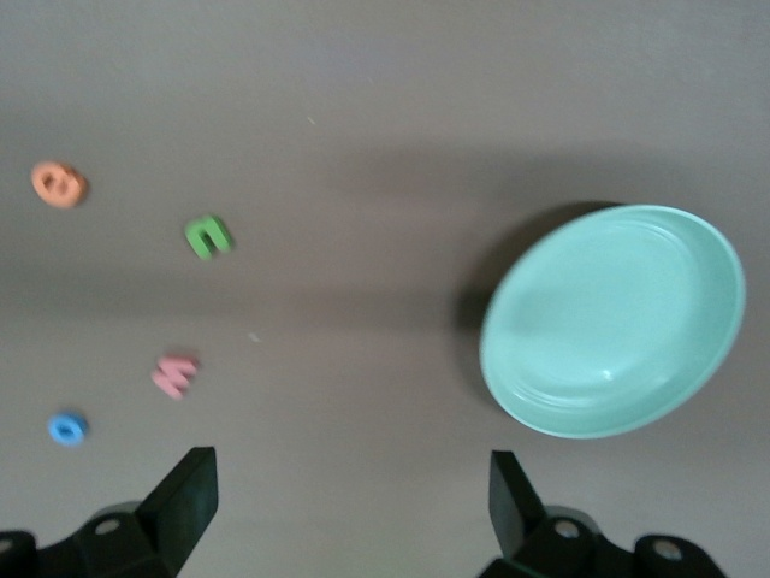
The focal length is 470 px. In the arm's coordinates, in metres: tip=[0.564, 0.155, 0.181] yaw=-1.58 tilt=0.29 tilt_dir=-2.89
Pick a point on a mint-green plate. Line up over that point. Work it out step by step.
Mint-green plate: at (616, 316)
Going straight down, the gripper lands at: (349, 272)
Offset right in the picture ≈ 0.207 m
Offset up in the picture ≈ -0.042 m
Picture right, in the arm's axes = (cos(yaw), sin(yaw)) = (cos(-1.58), sin(-1.58)) = (-0.009, -1.000)
Picture up, in the arm's axes = (-sin(yaw), cos(yaw)) = (1.000, -0.009)
Move = offset right × picture right + offset up × picture up = 0.207 × (-0.009, -1.000) + (-0.042) × (1.000, -0.009) = (-0.044, -0.207) m
Target = tip + move = (0.564, 0.155) + (-0.044, -0.207) = (0.520, -0.052) m
Length of the move = √((-0.044)² + (-0.207)²) = 0.212 m
Lined up to begin with (within 0.02 m)? 0.212 ≥ 0.02, so no
